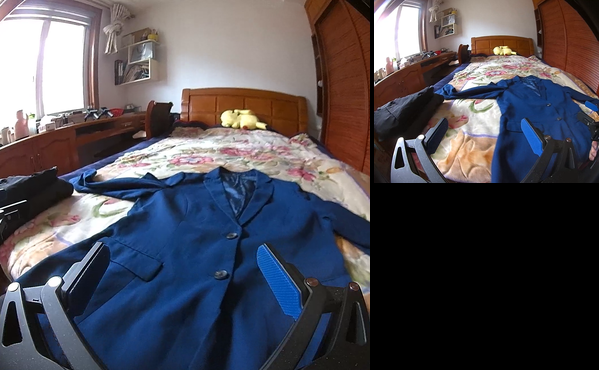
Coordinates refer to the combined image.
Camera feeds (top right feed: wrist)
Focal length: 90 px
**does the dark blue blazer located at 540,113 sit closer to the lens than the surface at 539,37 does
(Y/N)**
Y

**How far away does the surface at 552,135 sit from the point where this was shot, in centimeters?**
17.7

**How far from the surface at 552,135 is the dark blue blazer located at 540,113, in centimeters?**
11.3

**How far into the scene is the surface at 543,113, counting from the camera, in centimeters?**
27.0

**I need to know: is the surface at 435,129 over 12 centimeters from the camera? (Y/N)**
N

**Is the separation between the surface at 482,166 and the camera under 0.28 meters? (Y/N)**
Y

